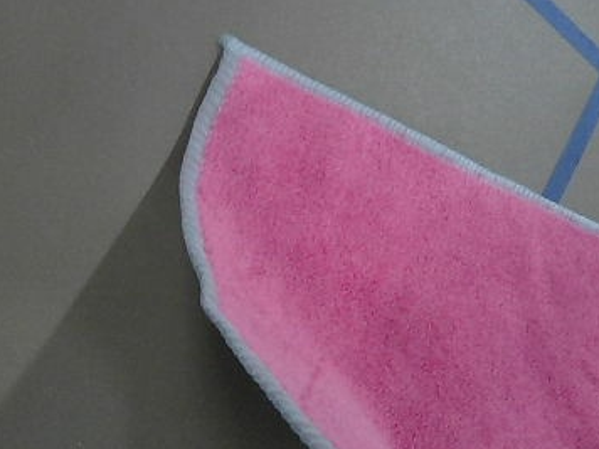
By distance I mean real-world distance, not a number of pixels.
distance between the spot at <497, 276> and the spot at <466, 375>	4.4cm
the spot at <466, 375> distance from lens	31.6cm
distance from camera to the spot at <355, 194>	30.4cm
